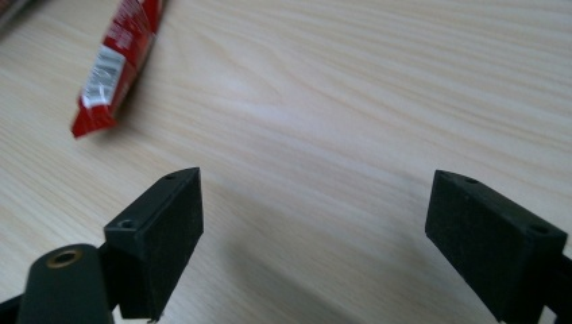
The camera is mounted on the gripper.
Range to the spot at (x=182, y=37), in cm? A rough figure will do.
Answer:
Somewhere near 17 centimetres.
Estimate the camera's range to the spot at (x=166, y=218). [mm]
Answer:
I'd say 71 millimetres.
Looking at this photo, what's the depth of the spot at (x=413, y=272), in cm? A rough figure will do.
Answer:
About 11 centimetres.
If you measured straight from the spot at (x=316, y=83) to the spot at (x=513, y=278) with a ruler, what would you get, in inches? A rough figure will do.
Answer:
About 4 inches.
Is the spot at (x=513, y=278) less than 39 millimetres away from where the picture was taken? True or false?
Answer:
False.
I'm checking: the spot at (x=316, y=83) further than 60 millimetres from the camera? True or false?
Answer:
True.
